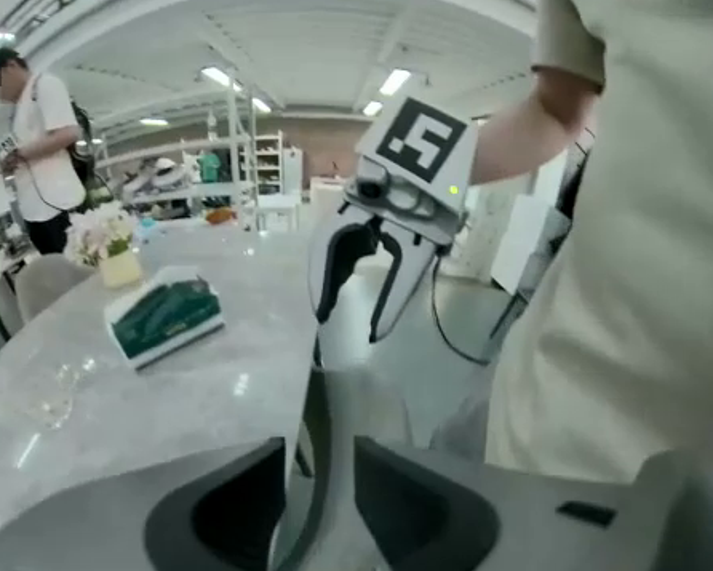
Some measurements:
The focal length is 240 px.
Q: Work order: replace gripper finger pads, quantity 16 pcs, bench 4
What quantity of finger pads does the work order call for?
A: 16 pcs
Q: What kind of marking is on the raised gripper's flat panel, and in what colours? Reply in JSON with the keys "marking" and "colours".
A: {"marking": "square blocky fiducial-style marker", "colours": ["black", "white"]}
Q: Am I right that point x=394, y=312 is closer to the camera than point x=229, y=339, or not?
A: yes
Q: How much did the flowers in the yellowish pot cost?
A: The photo can't tell me what the flowers cost.
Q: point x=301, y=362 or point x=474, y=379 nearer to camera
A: point x=301, y=362
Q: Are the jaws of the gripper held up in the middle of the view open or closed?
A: Its jaws are open, with a gap between the two tips.
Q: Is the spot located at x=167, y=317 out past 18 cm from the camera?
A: yes
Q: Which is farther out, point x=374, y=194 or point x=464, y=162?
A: point x=374, y=194
